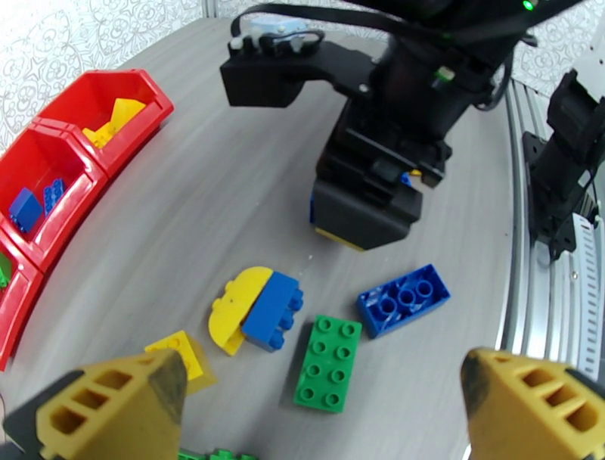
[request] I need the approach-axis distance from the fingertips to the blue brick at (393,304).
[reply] Measured along the approach axis, the fingertips are short of the blue brick at (393,304) by 10.3 cm.
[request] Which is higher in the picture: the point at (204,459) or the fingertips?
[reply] The fingertips are higher in the picture.
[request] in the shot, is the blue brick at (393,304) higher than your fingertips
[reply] Yes.
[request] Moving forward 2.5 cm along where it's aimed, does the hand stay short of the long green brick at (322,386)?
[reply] Yes.
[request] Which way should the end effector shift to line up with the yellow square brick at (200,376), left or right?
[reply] The lateral correction needed for the yellow square brick at (200,376) is to the left.
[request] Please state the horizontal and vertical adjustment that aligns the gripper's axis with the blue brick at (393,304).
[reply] The sideways and vertical offset from the gripper's axis to the blue brick at (393,304) is 5.2 cm to the right and 6.5 cm down.
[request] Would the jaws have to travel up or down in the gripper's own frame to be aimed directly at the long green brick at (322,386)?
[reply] For pointing at the long green brick at (322,386), the required vertical shift in the gripper's frame is down.
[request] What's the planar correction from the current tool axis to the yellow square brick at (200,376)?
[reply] The in-plane displacement from the gripper axis to the yellow square brick at (200,376) amounts to 7.3 cm to the left and 7.5 cm down.
